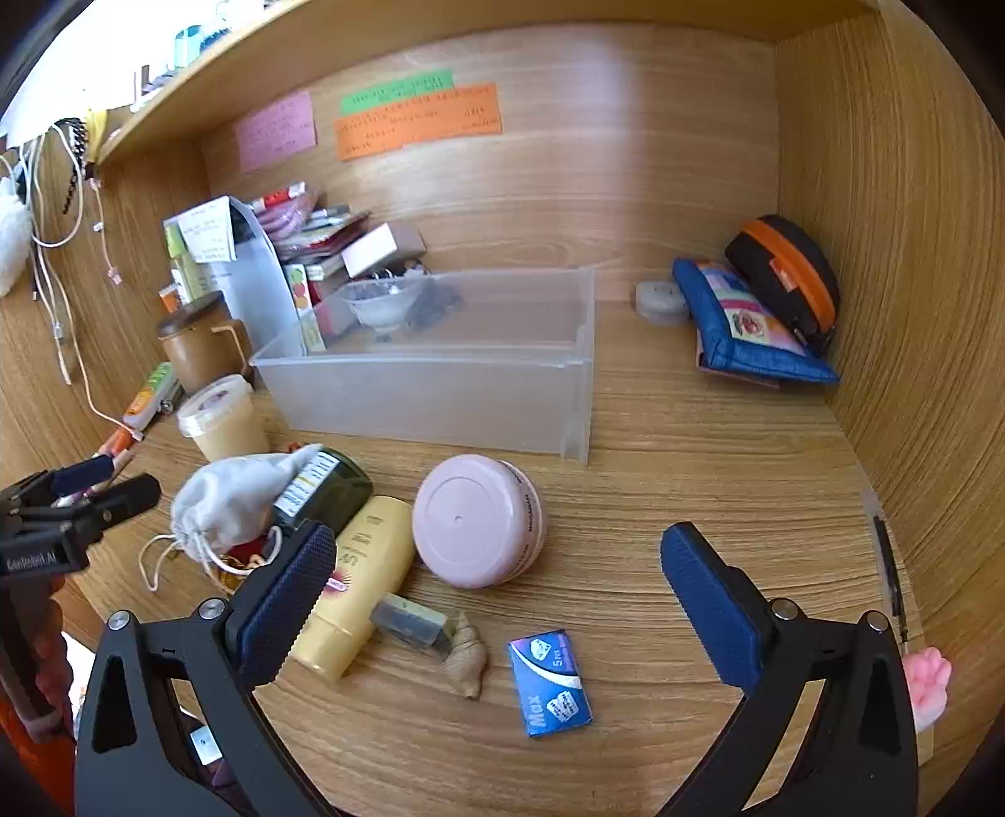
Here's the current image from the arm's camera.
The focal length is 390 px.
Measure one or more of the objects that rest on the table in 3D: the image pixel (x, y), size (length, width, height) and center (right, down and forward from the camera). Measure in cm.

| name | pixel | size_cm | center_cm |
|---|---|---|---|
| pink round jar | [478, 521] | [6.0, 4.6, 5.9] | [-1.3, 6.1, 17.2] |

